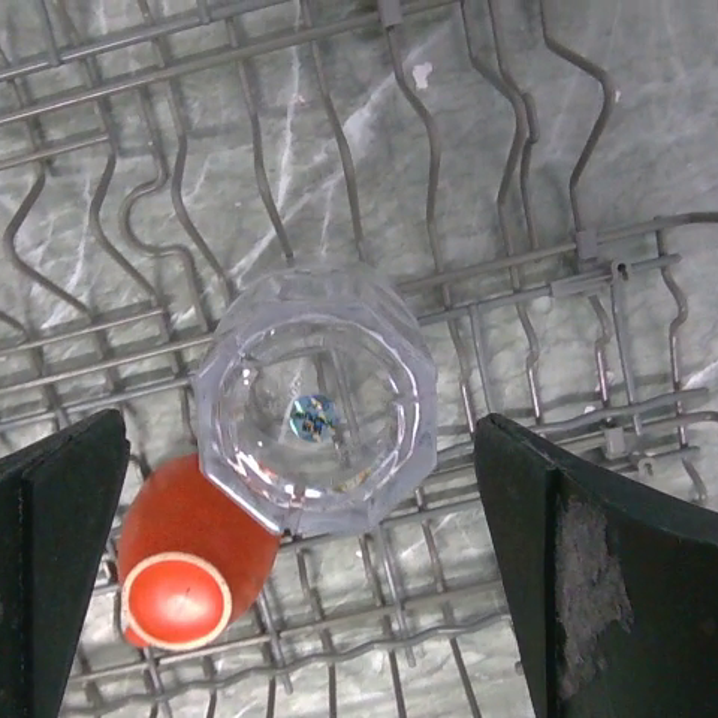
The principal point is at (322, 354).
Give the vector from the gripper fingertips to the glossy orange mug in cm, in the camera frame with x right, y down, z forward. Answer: (-3.9, 5.3, 4.9)
